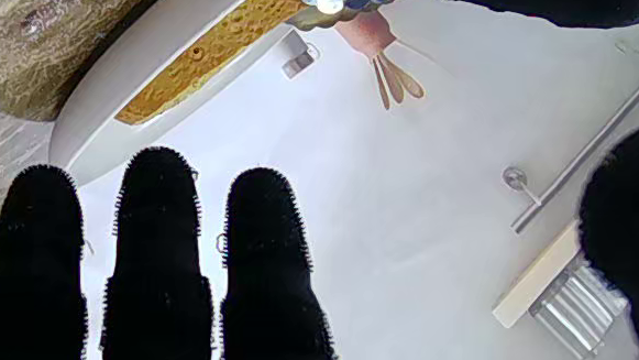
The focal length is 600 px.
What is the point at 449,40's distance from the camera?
0.869 m

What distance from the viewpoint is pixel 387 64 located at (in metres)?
0.838

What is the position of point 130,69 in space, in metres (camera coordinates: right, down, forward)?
(-0.088, -0.052, 0.271)

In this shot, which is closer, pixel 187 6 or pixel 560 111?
pixel 187 6

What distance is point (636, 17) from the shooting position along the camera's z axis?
399 mm

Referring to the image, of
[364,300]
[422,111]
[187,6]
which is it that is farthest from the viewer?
[422,111]

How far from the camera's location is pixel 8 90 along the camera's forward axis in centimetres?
25.1

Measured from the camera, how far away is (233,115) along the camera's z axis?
742mm

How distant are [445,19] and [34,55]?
71.6cm

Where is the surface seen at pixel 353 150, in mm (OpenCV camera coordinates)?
(37, -37, 789)

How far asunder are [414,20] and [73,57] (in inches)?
25.73

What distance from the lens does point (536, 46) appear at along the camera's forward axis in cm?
89.4

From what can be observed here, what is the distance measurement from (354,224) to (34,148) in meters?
0.457

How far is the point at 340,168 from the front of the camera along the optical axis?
0.777 m

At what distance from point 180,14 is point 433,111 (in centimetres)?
59.8

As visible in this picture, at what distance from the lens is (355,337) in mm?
726

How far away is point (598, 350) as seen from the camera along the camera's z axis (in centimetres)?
78.6

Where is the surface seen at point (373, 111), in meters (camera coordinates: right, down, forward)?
(0.063, -0.087, 0.813)

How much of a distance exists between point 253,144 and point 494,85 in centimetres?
33.0

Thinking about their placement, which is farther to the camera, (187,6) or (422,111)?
(422,111)

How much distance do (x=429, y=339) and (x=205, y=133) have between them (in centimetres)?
35.1

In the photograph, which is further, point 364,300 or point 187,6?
point 364,300

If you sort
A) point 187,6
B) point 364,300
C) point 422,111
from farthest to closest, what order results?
point 422,111
point 364,300
point 187,6
